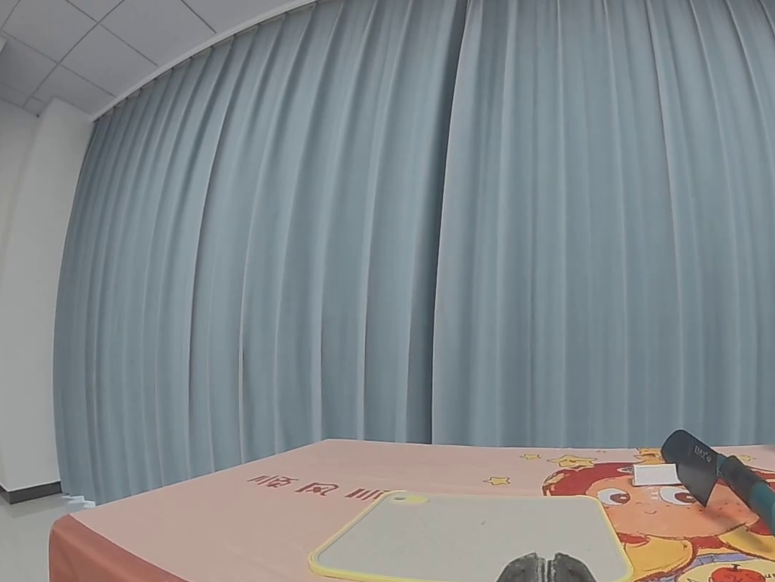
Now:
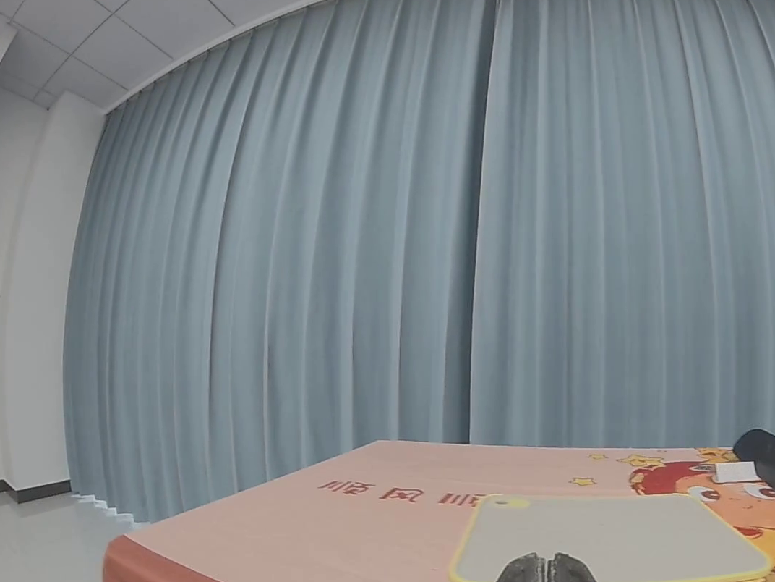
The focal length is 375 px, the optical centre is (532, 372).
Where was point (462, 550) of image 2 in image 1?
[335, 539]
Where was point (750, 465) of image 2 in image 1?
[671, 468]
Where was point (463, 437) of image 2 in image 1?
[424, 438]
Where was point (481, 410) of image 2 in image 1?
[444, 411]
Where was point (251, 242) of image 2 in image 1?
[228, 246]
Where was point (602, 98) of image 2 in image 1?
[568, 98]
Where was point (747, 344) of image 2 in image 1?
[714, 343]
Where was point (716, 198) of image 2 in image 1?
[682, 196]
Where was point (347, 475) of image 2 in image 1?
[277, 471]
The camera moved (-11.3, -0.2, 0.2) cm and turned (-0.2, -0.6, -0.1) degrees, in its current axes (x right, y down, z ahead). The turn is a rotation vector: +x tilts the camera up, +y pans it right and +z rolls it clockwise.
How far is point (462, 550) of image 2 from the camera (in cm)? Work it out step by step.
Same point in image 1: (335, 539)
Lens distortion: too large to triangulate
Estimated depth ~ 29.3 cm
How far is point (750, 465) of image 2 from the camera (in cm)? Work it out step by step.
Same point in image 1: (671, 468)
Lens distortion: too large to triangulate
Estimated depth ~ 47.4 cm
